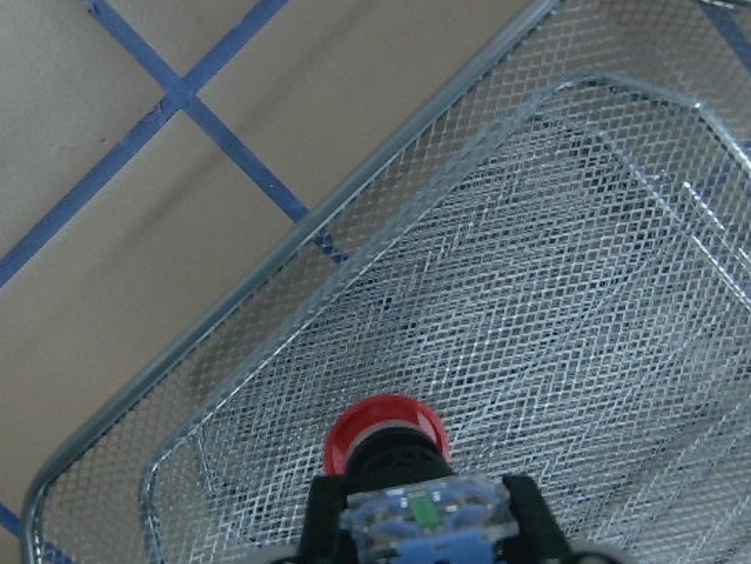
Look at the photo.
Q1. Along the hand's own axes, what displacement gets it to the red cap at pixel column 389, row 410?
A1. Left: 0.3 inches / up: 0.6 inches / forward: 1.5 inches

